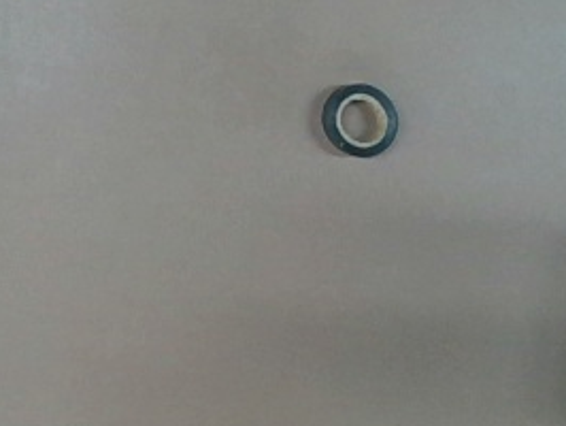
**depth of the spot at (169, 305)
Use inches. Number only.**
24.8

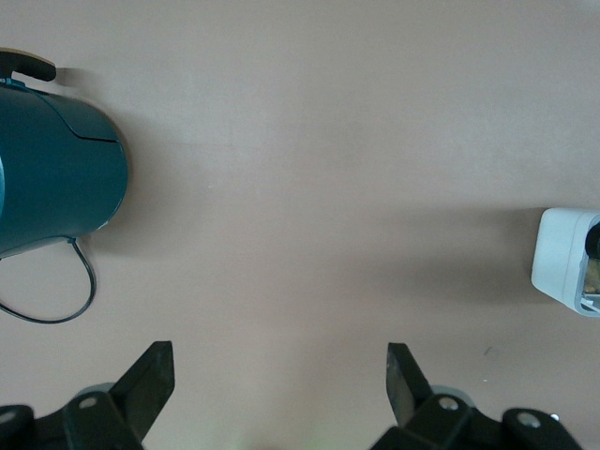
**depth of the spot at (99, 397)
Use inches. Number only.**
4.2

